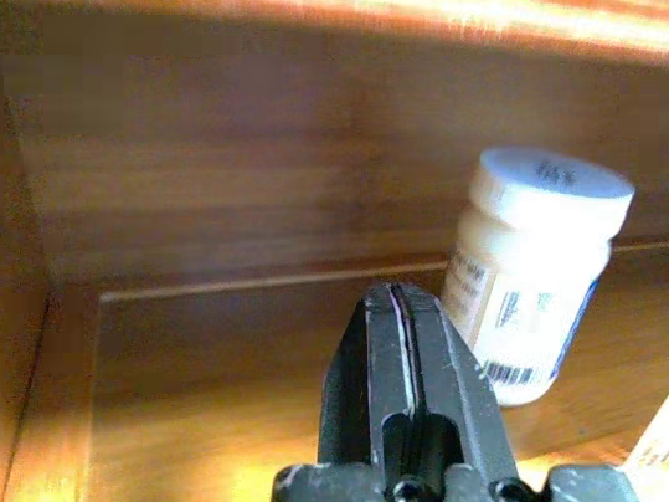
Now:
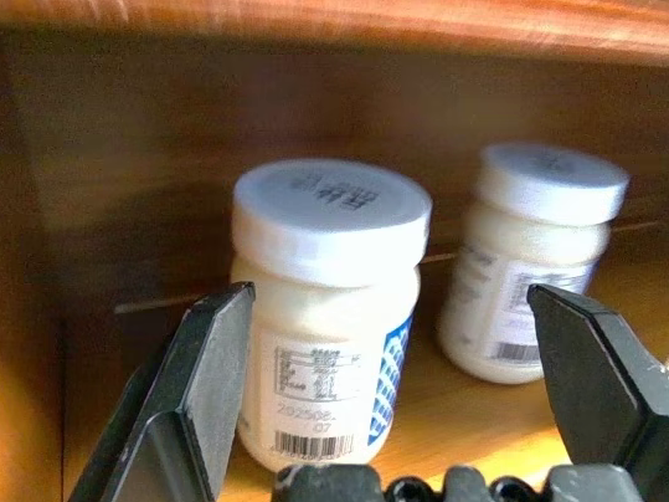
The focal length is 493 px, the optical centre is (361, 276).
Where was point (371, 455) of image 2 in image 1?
hidden
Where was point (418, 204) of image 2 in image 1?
moved
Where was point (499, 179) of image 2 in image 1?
[490, 184]
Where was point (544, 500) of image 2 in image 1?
on the gripper
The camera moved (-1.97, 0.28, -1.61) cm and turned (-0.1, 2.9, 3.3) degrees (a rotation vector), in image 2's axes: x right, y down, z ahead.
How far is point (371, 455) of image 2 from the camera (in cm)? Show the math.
Same point in image 1: hidden, so can't triangulate
Estimated depth ≈ 19.7 cm
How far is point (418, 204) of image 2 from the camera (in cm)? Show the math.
Same point in image 1: it moved, so can't triangulate
Estimated depth ≈ 16.7 cm
